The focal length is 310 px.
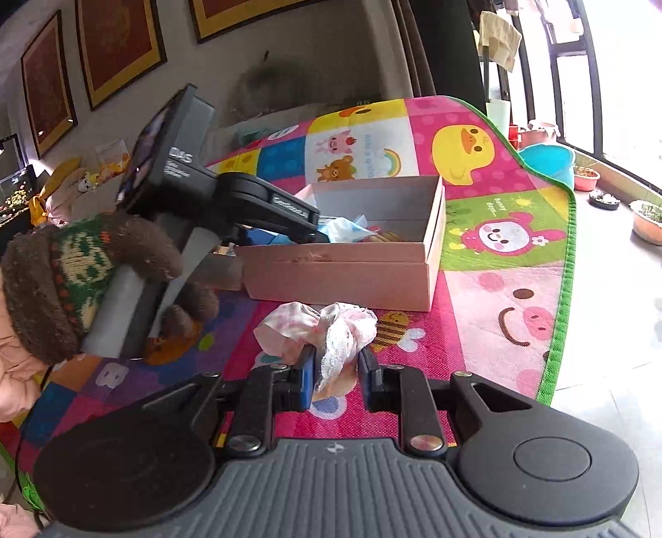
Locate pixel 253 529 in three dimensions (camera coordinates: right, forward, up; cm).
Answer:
(-1.3, 3.5, -3.8)

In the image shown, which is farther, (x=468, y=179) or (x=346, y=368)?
(x=468, y=179)

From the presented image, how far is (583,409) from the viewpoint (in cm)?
14.8

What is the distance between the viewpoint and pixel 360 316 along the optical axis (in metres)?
0.14

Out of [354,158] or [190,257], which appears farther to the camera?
[354,158]

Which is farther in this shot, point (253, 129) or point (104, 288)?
point (253, 129)

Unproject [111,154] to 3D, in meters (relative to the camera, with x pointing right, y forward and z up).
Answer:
(-1.416, 1.450, 0.793)

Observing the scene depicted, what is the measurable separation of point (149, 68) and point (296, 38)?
2.799 ft

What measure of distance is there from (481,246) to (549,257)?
87mm

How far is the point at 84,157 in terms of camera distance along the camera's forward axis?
1.48m

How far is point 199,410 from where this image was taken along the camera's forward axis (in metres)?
0.07

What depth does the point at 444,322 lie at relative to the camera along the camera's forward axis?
25.2 centimetres

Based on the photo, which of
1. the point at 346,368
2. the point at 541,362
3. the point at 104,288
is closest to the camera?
the point at 346,368

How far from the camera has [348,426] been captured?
188 millimetres

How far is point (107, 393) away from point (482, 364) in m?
0.36

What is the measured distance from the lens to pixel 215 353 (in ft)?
0.91

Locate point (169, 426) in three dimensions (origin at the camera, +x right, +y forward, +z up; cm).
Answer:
(-3.8, 5.8, -3.4)

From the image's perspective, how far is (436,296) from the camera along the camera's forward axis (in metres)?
0.28

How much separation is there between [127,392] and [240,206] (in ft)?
0.74

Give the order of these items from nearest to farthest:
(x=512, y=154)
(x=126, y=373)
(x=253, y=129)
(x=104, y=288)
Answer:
(x=104, y=288), (x=126, y=373), (x=512, y=154), (x=253, y=129)

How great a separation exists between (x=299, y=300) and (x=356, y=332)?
19.0 centimetres

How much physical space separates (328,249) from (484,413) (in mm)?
208

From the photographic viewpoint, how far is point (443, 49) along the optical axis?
776 mm
